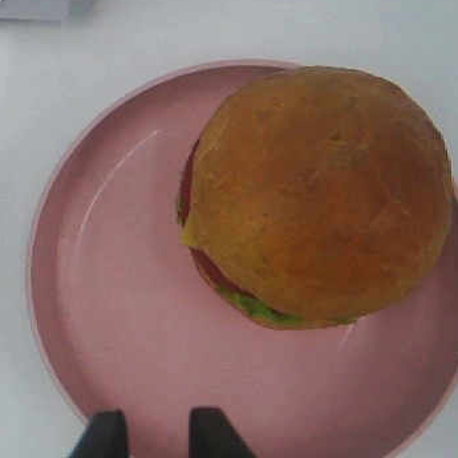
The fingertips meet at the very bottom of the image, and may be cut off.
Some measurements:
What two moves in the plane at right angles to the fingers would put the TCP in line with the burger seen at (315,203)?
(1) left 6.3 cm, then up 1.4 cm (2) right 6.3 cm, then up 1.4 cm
2
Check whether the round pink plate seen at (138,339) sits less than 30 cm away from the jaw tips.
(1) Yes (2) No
1
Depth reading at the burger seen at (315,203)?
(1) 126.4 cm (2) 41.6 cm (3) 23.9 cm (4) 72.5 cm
3
